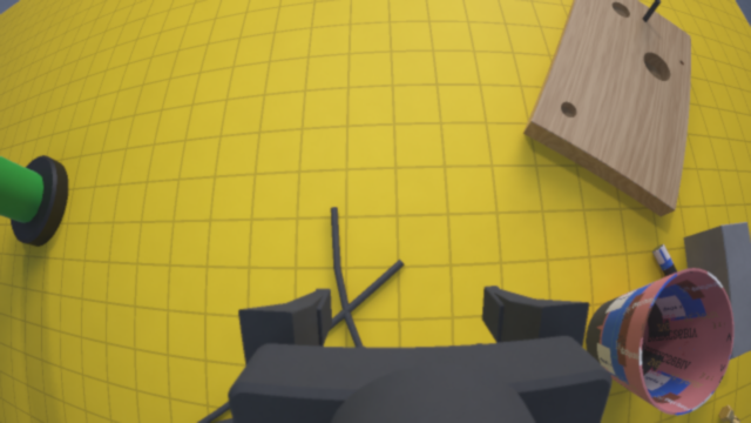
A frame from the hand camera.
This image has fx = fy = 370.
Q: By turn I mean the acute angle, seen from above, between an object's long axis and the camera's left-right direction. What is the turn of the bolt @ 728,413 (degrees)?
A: 37 deg.
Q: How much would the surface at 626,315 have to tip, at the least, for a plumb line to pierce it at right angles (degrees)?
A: 81 deg.
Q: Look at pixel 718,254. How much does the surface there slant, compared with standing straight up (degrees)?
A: 0 deg.
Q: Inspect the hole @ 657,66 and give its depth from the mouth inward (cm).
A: 1.5 cm.
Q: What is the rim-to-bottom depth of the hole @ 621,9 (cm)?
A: 0.7 cm.
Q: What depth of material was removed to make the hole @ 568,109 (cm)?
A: 0.7 cm.
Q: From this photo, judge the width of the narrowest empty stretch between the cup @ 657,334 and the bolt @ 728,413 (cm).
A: 12.1 cm.
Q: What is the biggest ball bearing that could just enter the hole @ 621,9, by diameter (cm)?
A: 2.1 cm.
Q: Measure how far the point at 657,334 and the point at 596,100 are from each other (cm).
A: 17.4 cm.
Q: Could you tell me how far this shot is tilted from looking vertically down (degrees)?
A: 15 deg.
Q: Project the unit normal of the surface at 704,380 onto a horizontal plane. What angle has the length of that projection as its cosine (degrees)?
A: 8 deg.
